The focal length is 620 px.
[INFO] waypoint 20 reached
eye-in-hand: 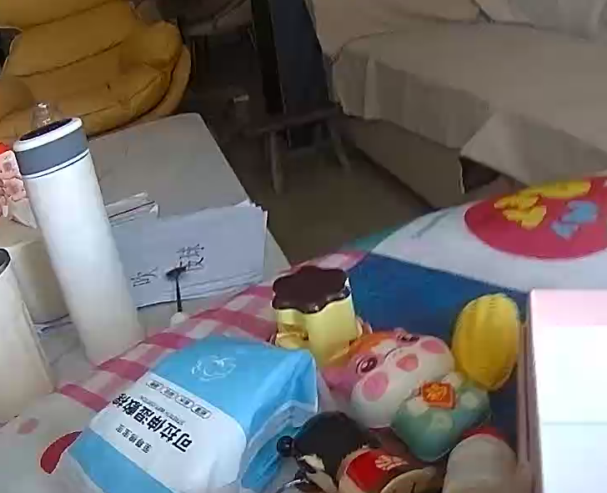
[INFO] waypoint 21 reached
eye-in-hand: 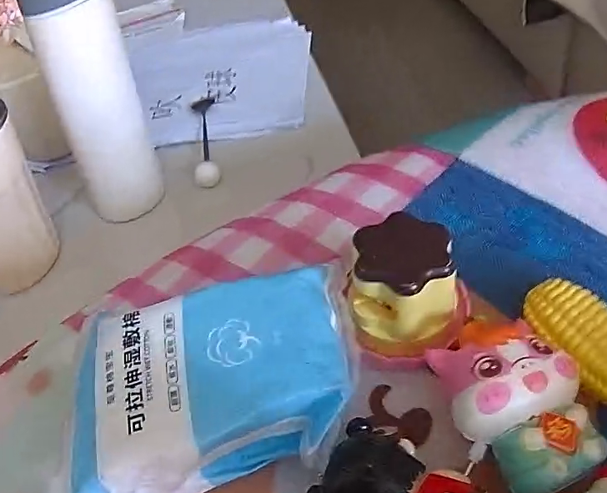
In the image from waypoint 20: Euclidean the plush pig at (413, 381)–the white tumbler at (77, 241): 1.2 ft
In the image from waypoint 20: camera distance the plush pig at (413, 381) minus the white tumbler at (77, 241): -0.9 ft
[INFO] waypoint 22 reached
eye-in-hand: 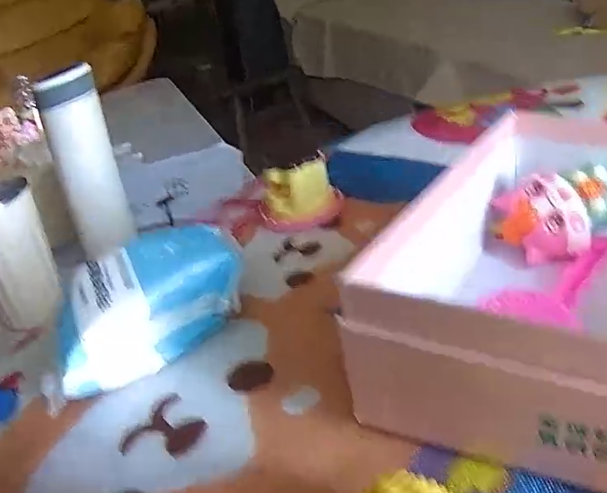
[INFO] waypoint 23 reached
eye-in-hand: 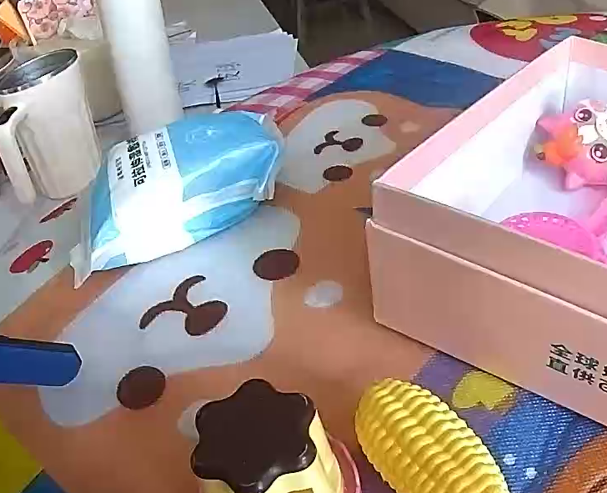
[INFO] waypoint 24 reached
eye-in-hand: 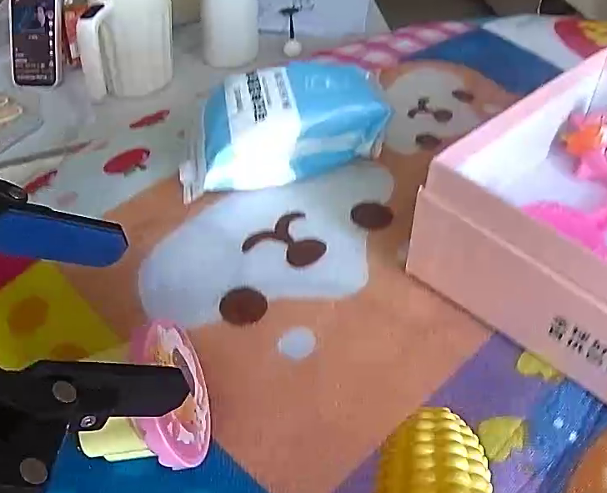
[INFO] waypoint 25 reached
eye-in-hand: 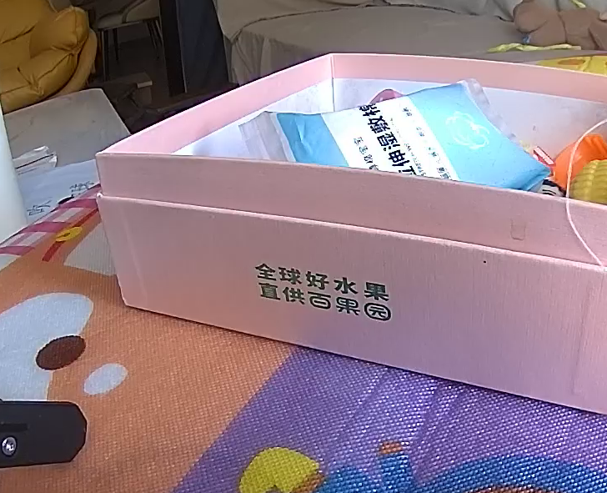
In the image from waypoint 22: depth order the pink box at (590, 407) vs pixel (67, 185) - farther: Pixel (67, 185)
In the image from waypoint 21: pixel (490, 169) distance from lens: 1.0 ft
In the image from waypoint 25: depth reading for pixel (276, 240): 0.7 ft
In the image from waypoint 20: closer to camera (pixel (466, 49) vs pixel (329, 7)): Pixel (466, 49)
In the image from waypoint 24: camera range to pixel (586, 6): 3.6 ft
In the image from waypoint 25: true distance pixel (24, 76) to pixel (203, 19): 2.4 ft
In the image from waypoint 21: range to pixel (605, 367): 0.7 ft
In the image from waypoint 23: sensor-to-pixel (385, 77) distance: 1.5 ft
